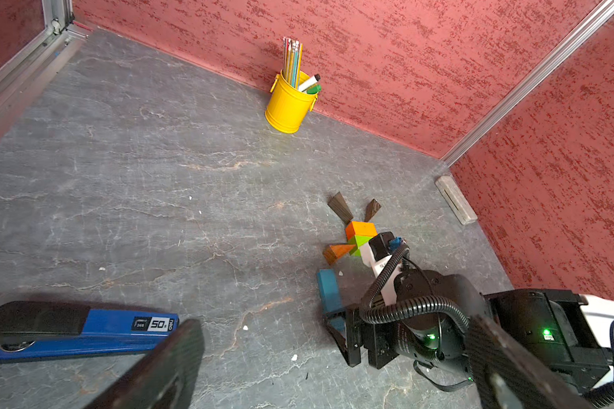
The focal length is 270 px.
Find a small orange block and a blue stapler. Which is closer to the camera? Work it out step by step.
Small orange block: at (358, 228), depth: about 56.3 cm
Blue stapler: at (31, 330), depth: about 23.3 cm
Compare the depths: 23.3 < 56.3
Closer to the camera: blue stapler
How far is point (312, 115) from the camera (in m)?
0.79
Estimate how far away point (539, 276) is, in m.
0.78
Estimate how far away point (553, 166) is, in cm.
81.2
